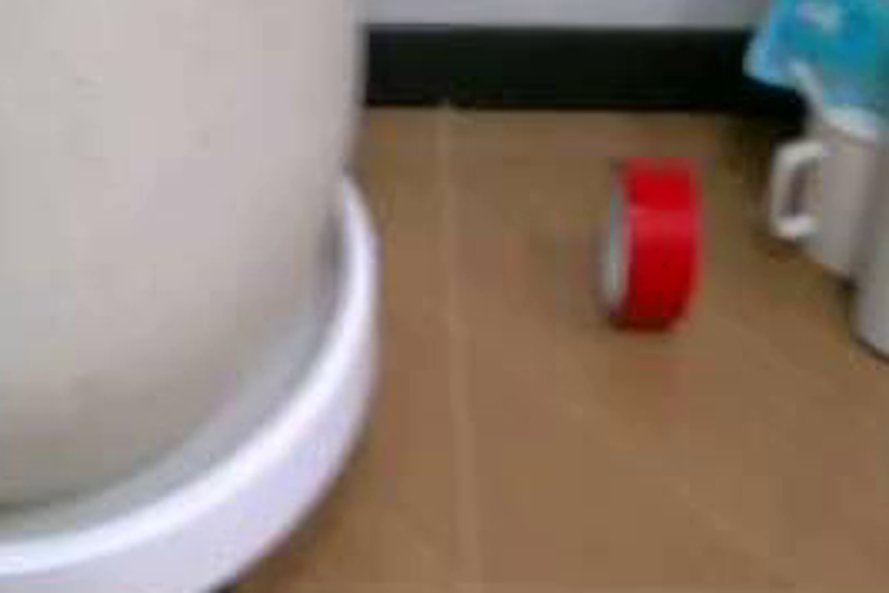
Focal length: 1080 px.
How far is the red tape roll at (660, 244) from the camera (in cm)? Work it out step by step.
Actual size ≈ 6.2 cm
Opposite edges: (607, 244), (700, 244)
Size in pixels = 700 − 607 = 93 px
Distance from the camera = focal length × actual size / size in pixels = 1080 × 6.2 / 93 = 72.0 cm
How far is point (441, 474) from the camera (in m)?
0.700
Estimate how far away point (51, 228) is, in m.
0.436
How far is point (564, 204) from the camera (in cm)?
88.6
